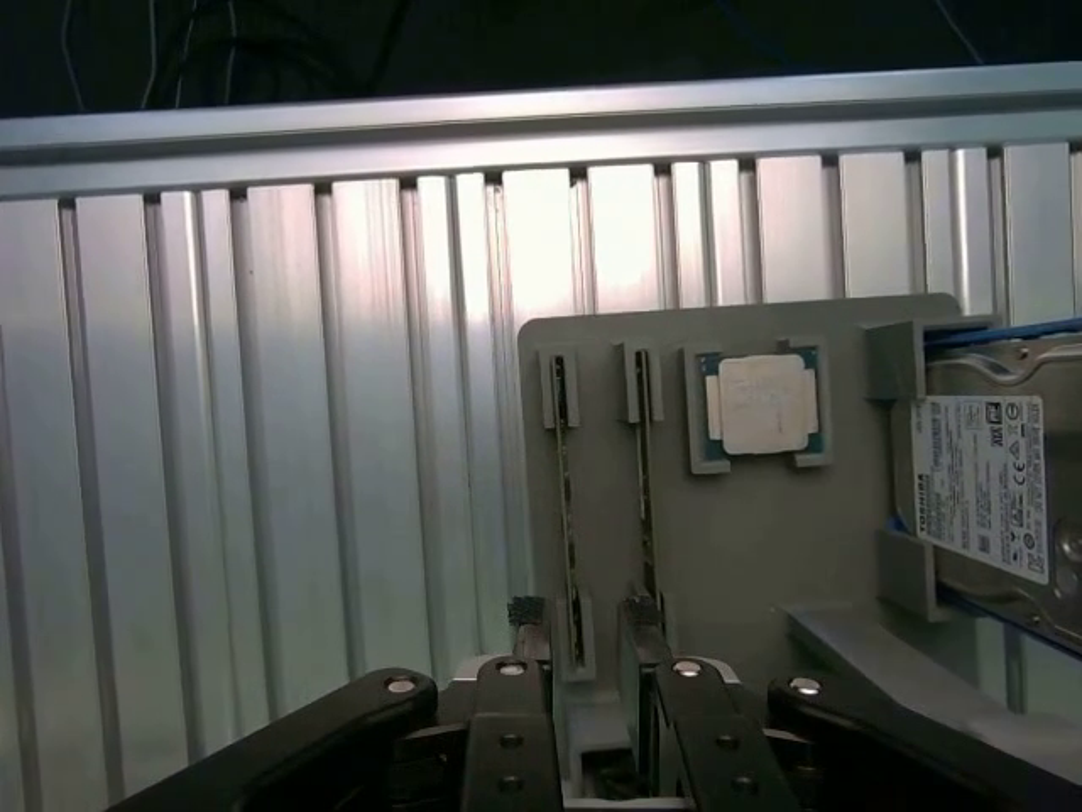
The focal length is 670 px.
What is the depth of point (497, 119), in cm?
31.1
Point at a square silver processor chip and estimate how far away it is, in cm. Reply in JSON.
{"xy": [765, 403], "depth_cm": 29.4}
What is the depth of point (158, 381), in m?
0.312
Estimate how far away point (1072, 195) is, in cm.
31.7
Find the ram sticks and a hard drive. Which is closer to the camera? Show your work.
Ram sticks: at (563, 525), depth ≈ 30.3 cm
Hard drive: at (989, 491), depth ≈ 23.8 cm
Depths: 23.8 < 30.3
Closer: hard drive
